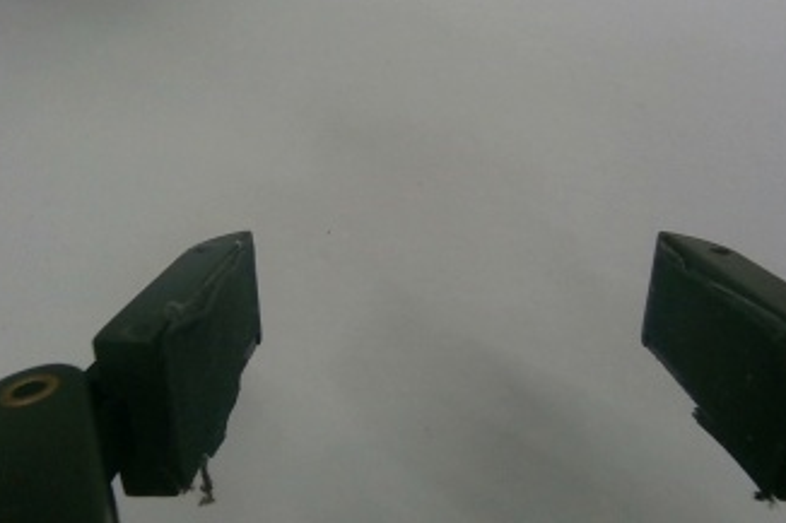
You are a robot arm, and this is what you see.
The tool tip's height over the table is 3.2cm.
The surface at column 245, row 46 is 0.0cm above the table.
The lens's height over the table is 12.9cm.
